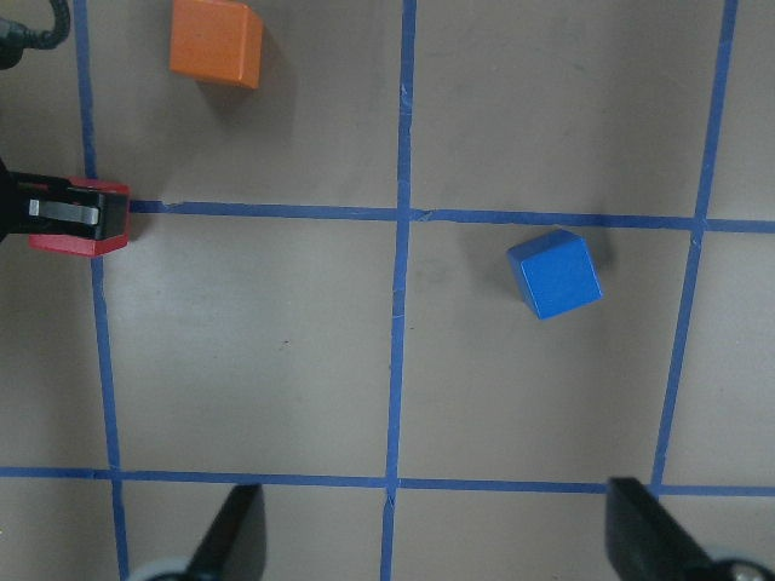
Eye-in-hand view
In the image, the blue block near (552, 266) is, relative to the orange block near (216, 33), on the right.
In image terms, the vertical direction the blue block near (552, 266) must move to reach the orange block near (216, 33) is up.
